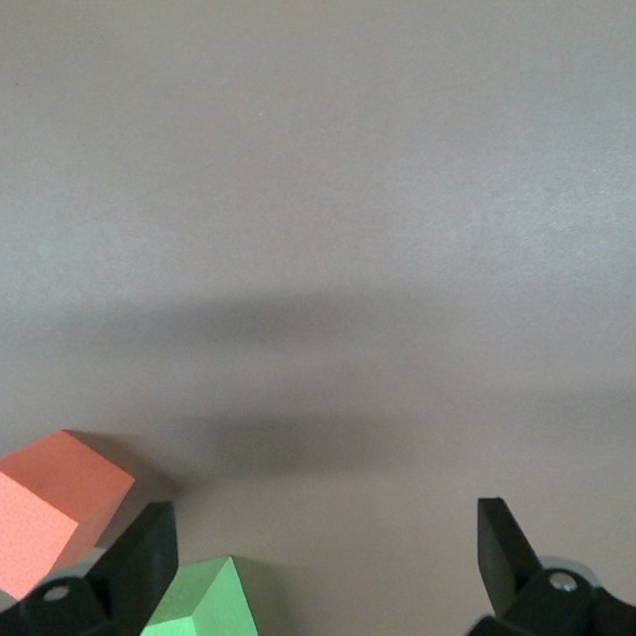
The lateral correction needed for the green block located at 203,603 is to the left.
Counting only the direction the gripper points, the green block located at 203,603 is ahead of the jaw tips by twelve centimetres.
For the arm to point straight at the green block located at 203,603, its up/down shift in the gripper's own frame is twelve centimetres down.
